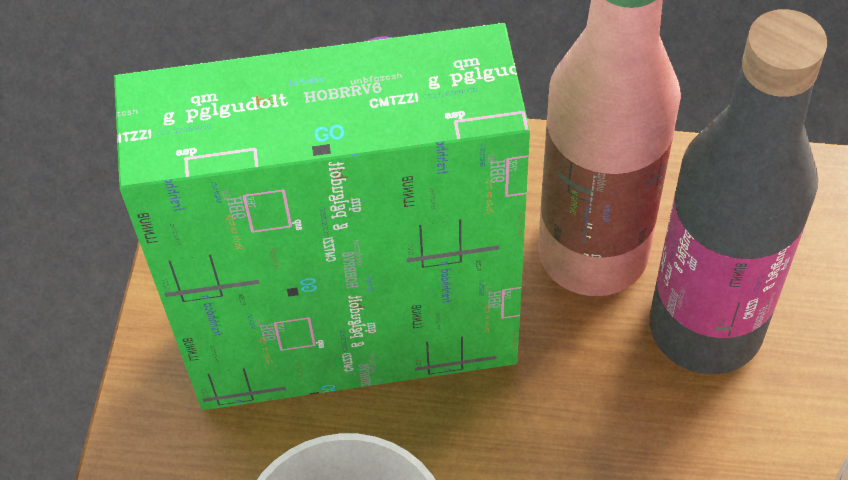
farther target (the spot at pixel [489, 5], the bottle seen at [741, 204]) = spot at pixel [489, 5]
measured distance the bottle seen at [741, 204] to the spot at pixel [279, 445] (centimeters) = 26.3
distance camera to the box seen at [332, 211] (centimeters) = 61.0
